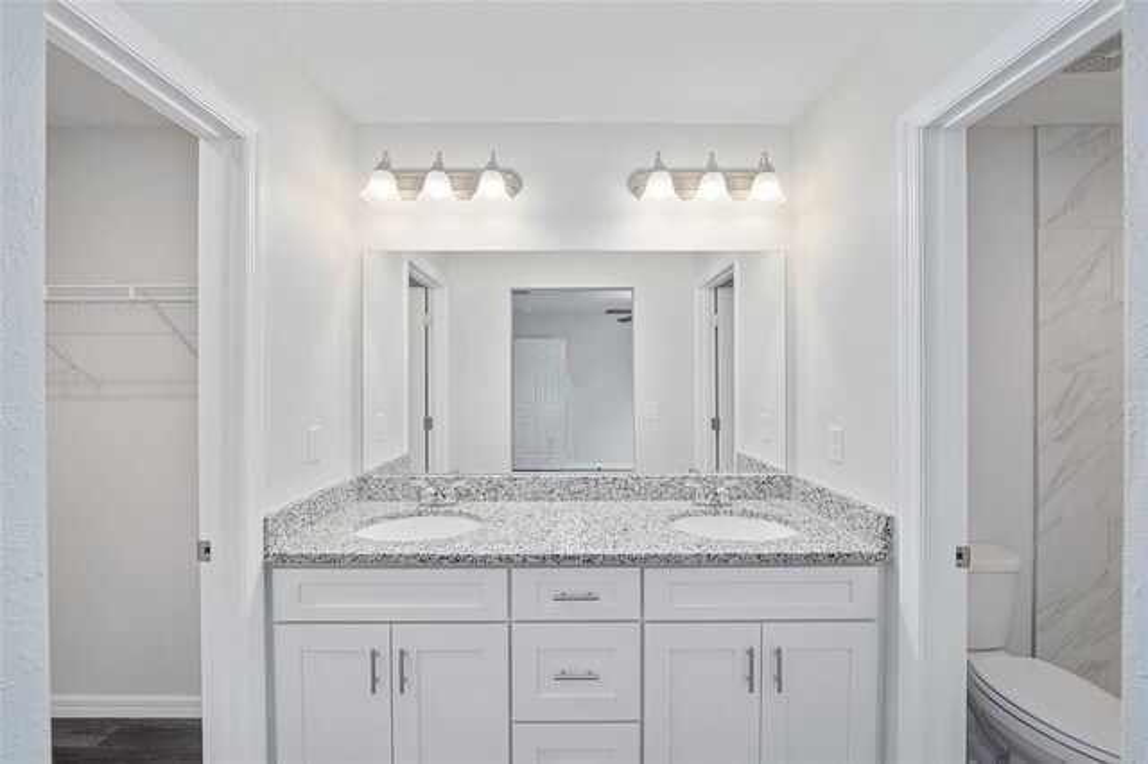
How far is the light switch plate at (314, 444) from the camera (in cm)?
197.0
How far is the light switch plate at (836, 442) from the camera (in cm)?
196.7
